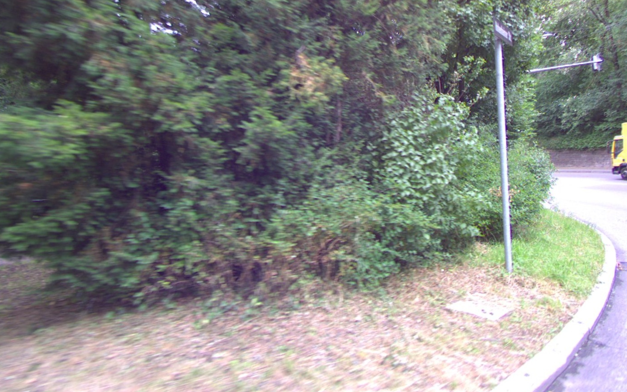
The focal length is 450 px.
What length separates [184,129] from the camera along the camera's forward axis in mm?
3433

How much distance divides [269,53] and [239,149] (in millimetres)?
1064

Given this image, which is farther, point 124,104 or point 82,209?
point 82,209

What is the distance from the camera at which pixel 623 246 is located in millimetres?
9002

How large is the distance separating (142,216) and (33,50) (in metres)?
1.64

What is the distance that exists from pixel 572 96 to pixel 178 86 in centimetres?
4269

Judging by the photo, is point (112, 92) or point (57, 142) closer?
point (57, 142)

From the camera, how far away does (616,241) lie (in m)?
9.05

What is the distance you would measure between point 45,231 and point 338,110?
3256mm

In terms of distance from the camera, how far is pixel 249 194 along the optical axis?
4199 millimetres

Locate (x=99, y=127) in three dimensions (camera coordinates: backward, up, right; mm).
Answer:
(-3153, 476, -1553)

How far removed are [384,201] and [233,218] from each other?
1741mm

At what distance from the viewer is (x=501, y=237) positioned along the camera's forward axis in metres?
7.81

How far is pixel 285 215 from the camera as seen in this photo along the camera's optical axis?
14.2ft

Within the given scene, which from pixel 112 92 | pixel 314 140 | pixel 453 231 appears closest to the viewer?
pixel 112 92

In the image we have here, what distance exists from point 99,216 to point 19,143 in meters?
0.98

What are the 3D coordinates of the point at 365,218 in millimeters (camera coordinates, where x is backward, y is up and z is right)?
(-4790, -229, 550)

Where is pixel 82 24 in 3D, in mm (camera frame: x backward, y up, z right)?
(-3188, 1231, -1725)

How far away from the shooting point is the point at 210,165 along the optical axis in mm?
4349

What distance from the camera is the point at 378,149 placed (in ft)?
18.9

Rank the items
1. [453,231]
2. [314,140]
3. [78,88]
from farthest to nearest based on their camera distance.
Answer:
[453,231], [314,140], [78,88]

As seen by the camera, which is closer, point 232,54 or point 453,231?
point 232,54

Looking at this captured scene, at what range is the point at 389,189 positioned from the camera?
5.08m
